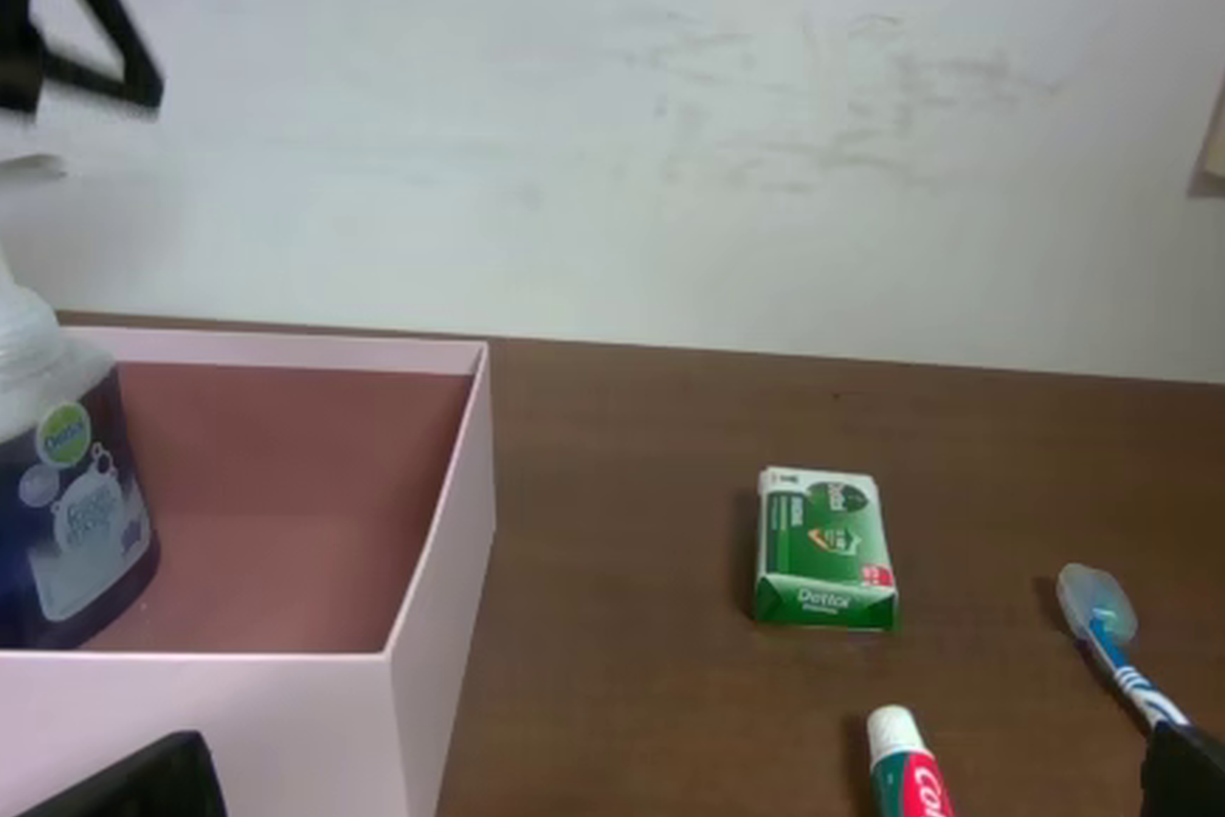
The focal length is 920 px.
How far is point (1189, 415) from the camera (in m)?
0.584
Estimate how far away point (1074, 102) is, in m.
0.552
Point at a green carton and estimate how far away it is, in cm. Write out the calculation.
Location: (826, 587)
Opposite edges: (758, 545), (884, 551)
Size in the image = sqrt((884 - 758)^2 + (551 - 545)^2) = 126 px
True size ≈ 5.3 cm
Depth = focal length * true size / size in the image = 920 * 5.3 / 126 = 38.7 cm
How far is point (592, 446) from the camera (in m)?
0.502
